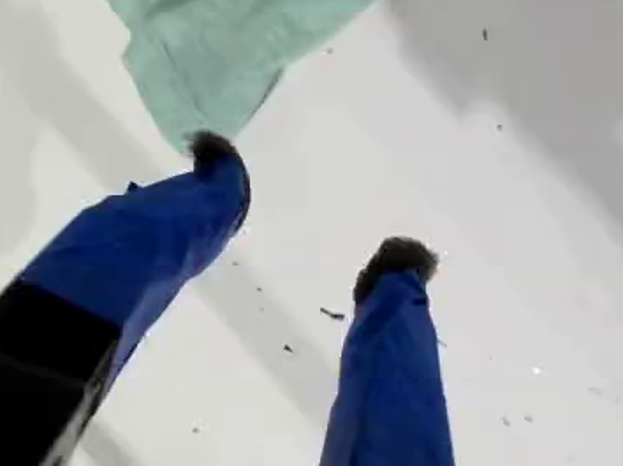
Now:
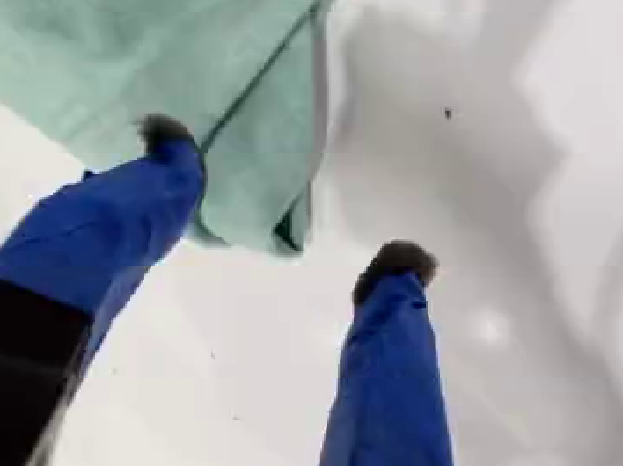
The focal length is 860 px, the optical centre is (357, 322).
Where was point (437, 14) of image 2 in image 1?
out of view
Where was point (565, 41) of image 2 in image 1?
out of view
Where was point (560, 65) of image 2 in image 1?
out of view
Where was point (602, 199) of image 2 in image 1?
out of view
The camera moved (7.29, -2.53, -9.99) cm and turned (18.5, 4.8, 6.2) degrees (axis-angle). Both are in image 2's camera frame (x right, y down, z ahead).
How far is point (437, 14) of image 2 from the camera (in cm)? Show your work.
Match in image 1: out of view, so can't triangulate
Depth ≈ 27.7 cm
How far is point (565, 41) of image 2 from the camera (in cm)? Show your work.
Match in image 1: out of view, so can't triangulate
Depth ≈ 26.5 cm
